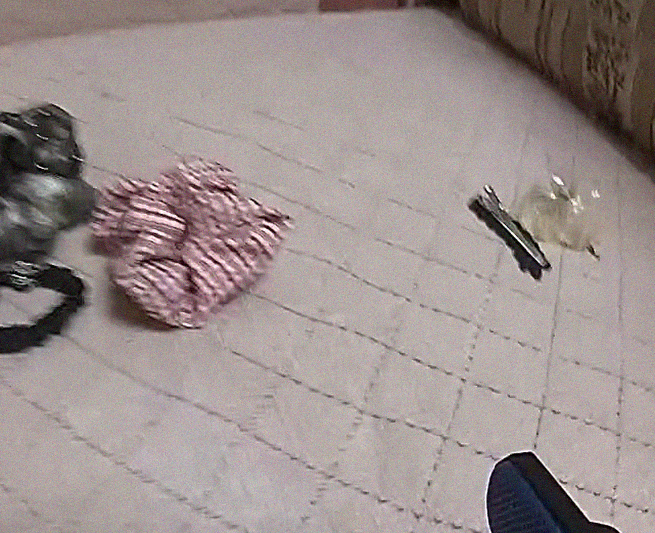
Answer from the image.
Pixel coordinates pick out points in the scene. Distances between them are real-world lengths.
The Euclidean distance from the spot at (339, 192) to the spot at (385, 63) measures 0.200 metres.
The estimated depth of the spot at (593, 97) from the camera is 0.471 metres.
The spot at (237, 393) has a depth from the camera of 0.236 metres.
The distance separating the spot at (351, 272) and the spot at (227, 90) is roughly 0.201 metres.
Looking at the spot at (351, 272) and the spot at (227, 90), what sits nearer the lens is the spot at (351, 272).
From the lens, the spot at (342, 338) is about 0.264 metres away.
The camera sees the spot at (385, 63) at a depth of 0.497 metres.
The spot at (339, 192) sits 0.346 metres from the camera.
